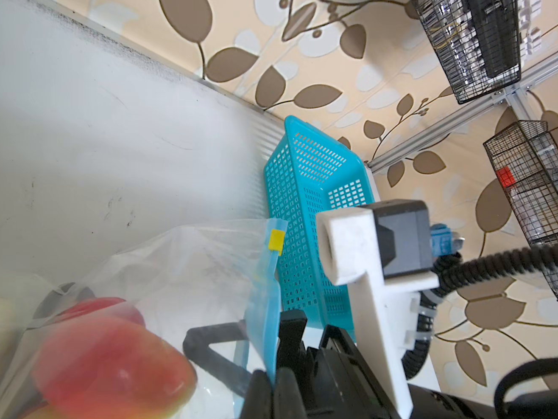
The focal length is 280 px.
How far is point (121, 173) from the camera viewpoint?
35.5 centimetres

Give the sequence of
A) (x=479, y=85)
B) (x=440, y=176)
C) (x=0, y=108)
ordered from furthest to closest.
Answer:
(x=440, y=176) → (x=479, y=85) → (x=0, y=108)

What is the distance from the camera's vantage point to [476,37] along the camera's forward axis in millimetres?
403

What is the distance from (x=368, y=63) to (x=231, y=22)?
30.6cm

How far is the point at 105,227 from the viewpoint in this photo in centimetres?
31.8

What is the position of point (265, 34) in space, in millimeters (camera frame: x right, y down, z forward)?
(-25, -288, 514)

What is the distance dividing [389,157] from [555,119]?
0.404 m

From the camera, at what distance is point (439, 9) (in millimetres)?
356

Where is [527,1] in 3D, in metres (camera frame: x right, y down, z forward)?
(0.304, -0.237, 0.365)

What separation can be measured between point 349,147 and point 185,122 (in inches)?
22.80

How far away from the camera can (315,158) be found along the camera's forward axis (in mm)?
600

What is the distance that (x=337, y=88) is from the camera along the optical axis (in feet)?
2.196

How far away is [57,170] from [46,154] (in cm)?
1.9

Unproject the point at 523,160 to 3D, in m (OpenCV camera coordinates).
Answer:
(0.565, -0.104, 0.673)

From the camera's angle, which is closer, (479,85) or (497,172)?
(479,85)

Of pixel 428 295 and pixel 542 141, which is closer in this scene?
pixel 428 295

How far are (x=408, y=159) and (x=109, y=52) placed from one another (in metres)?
0.882

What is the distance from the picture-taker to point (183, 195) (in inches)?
16.06

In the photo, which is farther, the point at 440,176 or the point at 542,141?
the point at 440,176

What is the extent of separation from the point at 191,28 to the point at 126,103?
17.3cm

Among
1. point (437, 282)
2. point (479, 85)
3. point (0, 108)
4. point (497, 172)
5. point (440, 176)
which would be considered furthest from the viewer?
point (440, 176)

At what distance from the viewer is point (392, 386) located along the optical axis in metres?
0.116

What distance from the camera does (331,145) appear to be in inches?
23.06
